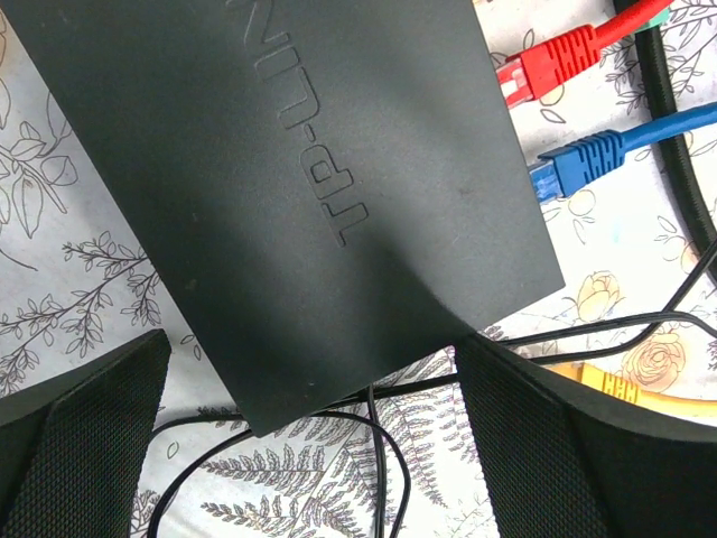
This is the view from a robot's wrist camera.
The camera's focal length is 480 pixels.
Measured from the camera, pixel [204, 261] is 0.119 m away.
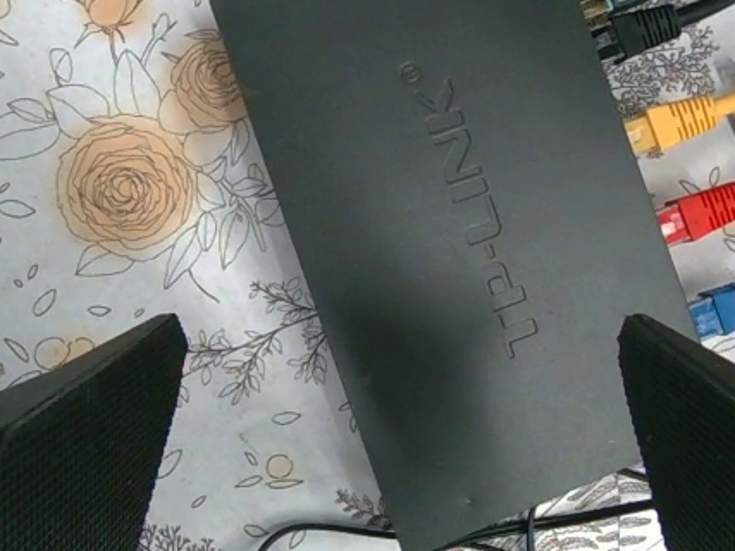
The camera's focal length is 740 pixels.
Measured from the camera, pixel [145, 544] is 0.218 m away.
